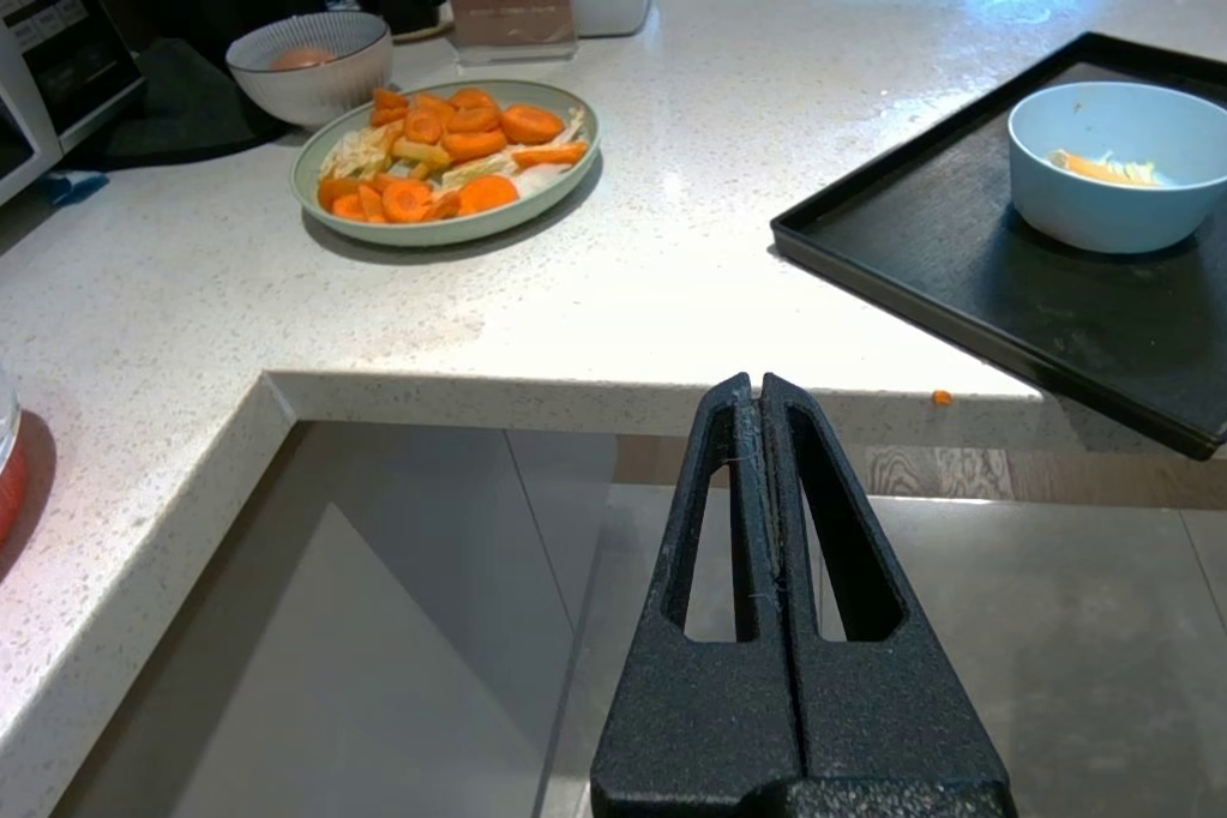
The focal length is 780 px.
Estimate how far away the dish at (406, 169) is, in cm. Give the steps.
Actual span: about 19.0 cm
Edge pixels: (293, 184), (597, 144)
Span in pixels = sqrt((597 - 293)^2 + (184 - 144)^2) = 307 px
Depth = focal length * actual span / span in pixels = 780 * 19.0 / 307 = 48.3 cm
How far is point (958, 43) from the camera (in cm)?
62.8
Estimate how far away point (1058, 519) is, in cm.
125.8
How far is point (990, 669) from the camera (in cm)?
110.5
